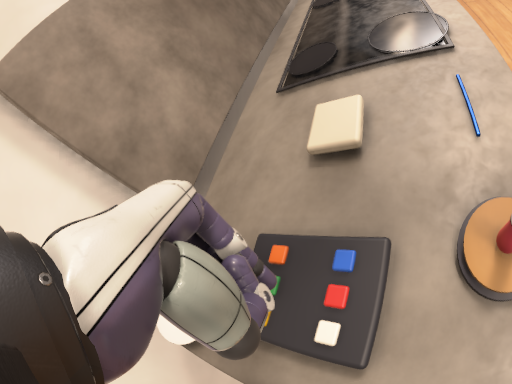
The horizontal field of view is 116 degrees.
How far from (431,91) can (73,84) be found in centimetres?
73.1

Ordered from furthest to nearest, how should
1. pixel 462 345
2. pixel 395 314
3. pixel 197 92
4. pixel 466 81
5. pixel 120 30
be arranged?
pixel 197 92
pixel 120 30
pixel 466 81
pixel 395 314
pixel 462 345

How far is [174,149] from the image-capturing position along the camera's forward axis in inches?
25.31

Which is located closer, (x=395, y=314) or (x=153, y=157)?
(x=395, y=314)

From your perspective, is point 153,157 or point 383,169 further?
point 153,157

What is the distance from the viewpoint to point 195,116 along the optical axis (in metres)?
0.700

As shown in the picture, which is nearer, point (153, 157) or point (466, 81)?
point (466, 81)

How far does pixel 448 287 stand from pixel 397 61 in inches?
17.94

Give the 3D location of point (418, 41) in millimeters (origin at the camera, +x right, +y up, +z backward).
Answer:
(358, 332, -406)

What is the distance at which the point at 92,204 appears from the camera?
0.523m

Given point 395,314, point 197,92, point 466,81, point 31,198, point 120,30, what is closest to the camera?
point 395,314

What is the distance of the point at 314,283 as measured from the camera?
297 millimetres

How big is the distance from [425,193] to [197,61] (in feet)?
2.361

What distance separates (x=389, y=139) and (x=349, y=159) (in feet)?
0.249

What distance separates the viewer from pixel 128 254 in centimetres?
6.2

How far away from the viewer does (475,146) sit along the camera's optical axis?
0.259 m

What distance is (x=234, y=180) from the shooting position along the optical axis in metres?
0.564

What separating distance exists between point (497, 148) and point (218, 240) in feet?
1.242

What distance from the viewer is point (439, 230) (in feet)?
0.824

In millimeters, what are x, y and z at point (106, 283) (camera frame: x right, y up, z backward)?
(-36, -22, -51)

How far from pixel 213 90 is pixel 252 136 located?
0.876 ft

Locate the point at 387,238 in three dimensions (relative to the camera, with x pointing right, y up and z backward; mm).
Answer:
(157, -55, -270)

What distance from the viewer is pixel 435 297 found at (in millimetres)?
217
